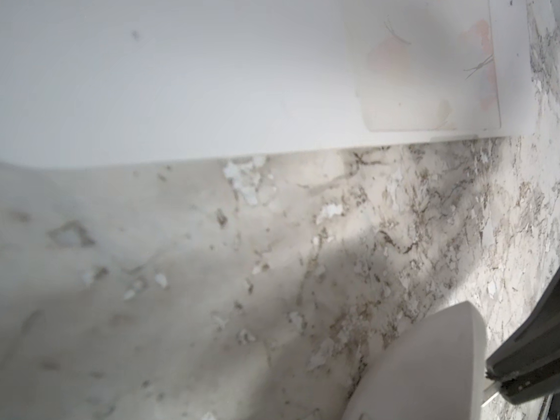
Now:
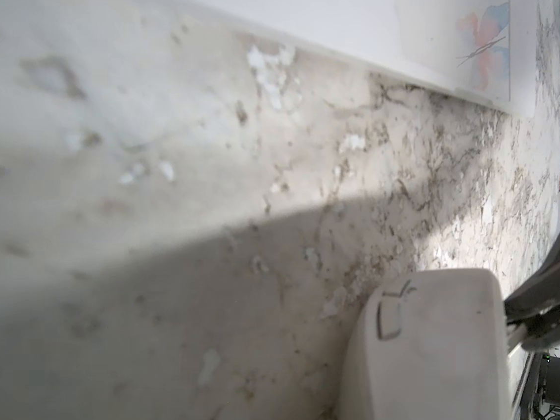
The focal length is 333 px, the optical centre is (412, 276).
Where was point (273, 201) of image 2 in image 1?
[255, 281]
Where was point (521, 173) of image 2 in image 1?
[528, 187]
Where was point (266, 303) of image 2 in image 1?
[254, 366]
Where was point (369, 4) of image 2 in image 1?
[329, 99]
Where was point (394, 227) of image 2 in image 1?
[379, 274]
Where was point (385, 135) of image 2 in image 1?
[363, 195]
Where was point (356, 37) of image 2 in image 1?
[319, 130]
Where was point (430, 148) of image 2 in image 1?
[414, 193]
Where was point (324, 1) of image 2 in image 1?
[285, 113]
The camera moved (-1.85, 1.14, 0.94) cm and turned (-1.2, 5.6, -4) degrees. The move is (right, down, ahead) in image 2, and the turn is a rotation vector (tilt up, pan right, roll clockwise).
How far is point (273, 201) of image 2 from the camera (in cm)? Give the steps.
Same point in image 1: (255, 281)
Lens distortion: small
With the camera's turn undone = (255, 281) rotated by (1.2, -5.6, 4) degrees = (213, 261)
Disparity in x = 213 - 273 = -60 px
Pixels from centre = 213 - 412 = -199 px
Depth = (focal length * move right - pixels from centre * move ahead) / disparity = (333 * (-1.85) - (-199) * 0.94) / (-60) = (-616.05 - (-187.06)) / (-60) = -428.99 / (-60) = 7.1 cm
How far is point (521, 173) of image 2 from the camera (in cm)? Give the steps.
Same point in image 1: (528, 187)
Lens distortion: small, but non-square pixels can throw off triangulation
Estimated depth: about 30.7 cm
